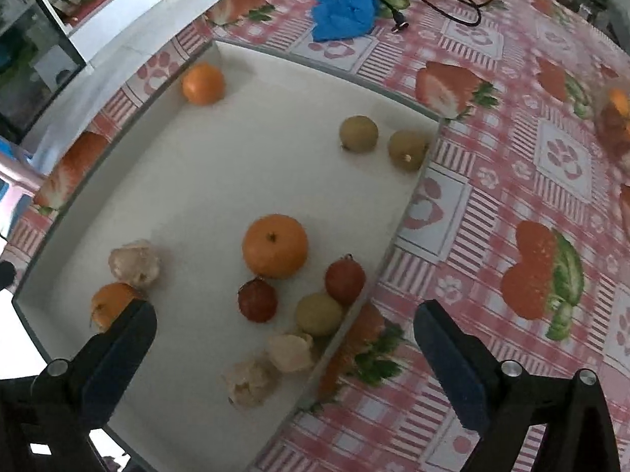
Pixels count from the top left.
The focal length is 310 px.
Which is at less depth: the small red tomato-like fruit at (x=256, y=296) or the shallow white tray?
The small red tomato-like fruit
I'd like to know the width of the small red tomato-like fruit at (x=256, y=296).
0.025 m
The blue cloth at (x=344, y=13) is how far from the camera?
0.283 m
